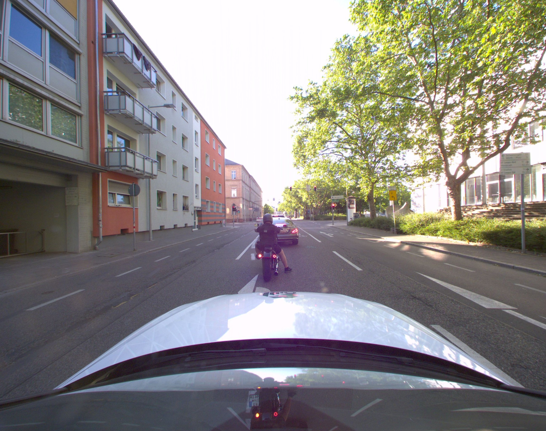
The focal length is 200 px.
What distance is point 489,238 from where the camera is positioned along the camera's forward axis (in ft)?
28.5

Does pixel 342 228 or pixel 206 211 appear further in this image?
pixel 206 211

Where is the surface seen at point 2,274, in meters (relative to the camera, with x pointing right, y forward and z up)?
(-7.72, 5.76, -1.68)

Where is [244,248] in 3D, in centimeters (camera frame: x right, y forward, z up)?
(-158, 983, -161)

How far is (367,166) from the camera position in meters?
18.2

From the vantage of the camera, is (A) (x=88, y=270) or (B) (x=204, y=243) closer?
(A) (x=88, y=270)

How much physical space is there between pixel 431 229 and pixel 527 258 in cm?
557

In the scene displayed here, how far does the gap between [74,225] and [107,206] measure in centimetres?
154

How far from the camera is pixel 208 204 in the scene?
81.8ft

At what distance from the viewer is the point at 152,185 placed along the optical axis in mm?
13704

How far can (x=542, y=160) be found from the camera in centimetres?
1678

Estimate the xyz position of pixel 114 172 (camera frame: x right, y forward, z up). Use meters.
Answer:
(-8.43, 10.61, 2.14)

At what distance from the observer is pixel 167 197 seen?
15595 millimetres

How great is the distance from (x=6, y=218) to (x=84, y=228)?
3.50m

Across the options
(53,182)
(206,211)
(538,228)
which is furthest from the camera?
(206,211)

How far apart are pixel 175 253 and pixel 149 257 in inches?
40.0

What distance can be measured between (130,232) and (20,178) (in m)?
4.98

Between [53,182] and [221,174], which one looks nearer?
[53,182]

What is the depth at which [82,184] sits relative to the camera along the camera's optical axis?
29.7 feet

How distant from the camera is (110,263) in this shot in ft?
24.8

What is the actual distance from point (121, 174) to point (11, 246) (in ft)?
16.3

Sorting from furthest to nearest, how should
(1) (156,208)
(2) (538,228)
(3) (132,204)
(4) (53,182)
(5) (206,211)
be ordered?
(5) (206,211) → (1) (156,208) → (3) (132,204) → (4) (53,182) → (2) (538,228)

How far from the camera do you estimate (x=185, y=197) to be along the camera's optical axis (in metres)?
19.0
